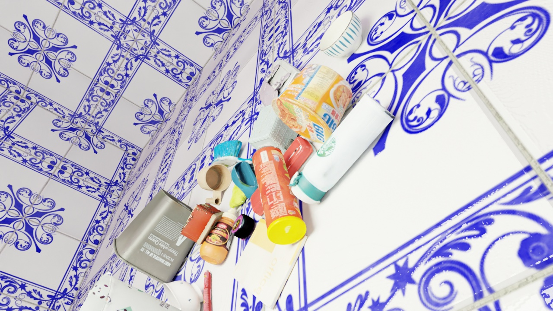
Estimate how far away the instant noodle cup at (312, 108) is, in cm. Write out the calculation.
Opposite edges: (341, 76), (291, 129)
Actual size across the view ≈ 15.5 cm
Apparent size = sqrt((341 - 291)^2 + (129 - 76)^2) = 73 px
Focal length ≈ 400 px
Distance = focal length * actual size / apparent size = 400 * 15.5 / 73 = 84.9 cm
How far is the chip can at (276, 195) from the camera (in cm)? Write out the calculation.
Opposite edges: (265, 146), (290, 244)
Actual size across the view ≈ 19.9 cm
Apparent size = sqrt((290 - 265)^2 + (244 - 146)^2) = 101 px
Distance = focal length * actual size / apparent size = 400 * 19.9 / 101 = 78.8 cm
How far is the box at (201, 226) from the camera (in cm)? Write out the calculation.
Opposite edges: (211, 205), (190, 239)
Actual size across the view ≈ 10.6 cm
Apparent size = sqrt((211 - 190)^2 + (239 - 205)^2) = 40 px
Distance = focal length * actual size / apparent size = 400 * 10.6 / 40 = 106.0 cm
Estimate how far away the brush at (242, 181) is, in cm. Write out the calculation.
Opposite edges: (235, 165), (256, 189)
Actual size across the view ≈ 8.2 cm
Apparent size = sqrt((256 - 235)^2 + (189 - 165)^2) = 32 px
Distance = focal length * actual size / apparent size = 400 * 8.2 / 32 = 102.5 cm
